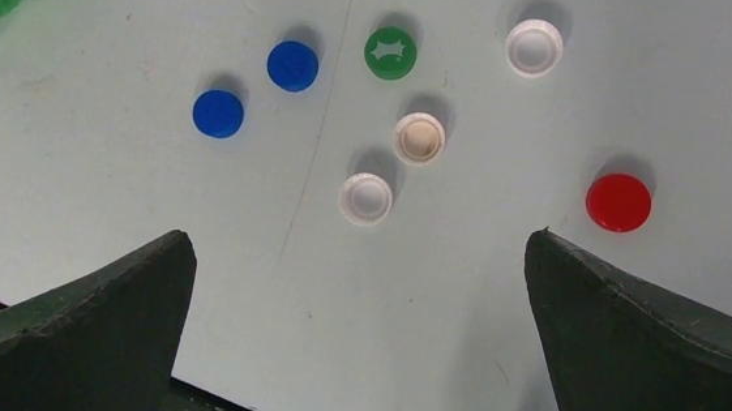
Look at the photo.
(1) Quick one: the green cap at [390, 47] wider than 0.5 inches? Answer yes or no.
Solution: yes
(2) The blue cap at [291, 61] needs to end up where the green cap at [390, 47] is; how far left/right, up/down and forward/back should it go by the camera's axes? (Unit: inches)
Solution: right by 2.3 inches, then up by 0.2 inches, then back by 0.6 inches
(3) With an aperture of 0.52 inches, is the gripper wide enough for the blue cap at [291, 61]? Answer yes or no.
Solution: no
